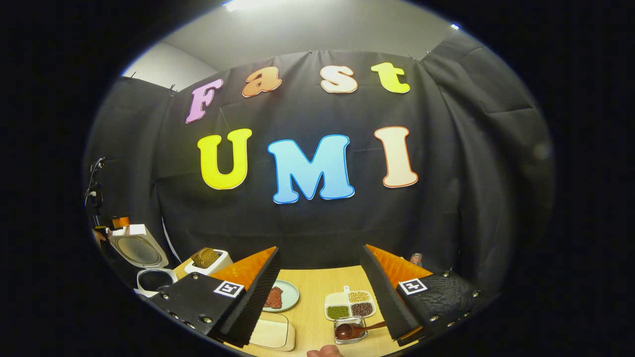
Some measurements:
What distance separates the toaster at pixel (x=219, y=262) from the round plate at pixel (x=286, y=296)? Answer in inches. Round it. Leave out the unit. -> 11
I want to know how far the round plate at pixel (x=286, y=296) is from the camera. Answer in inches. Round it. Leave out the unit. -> 17
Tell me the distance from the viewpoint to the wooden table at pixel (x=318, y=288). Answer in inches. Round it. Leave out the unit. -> 19
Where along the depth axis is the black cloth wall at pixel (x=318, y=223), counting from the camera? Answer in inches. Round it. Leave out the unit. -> 26
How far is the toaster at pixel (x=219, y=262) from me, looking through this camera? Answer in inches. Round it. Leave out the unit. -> 17
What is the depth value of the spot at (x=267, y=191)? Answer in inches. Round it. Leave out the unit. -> 26
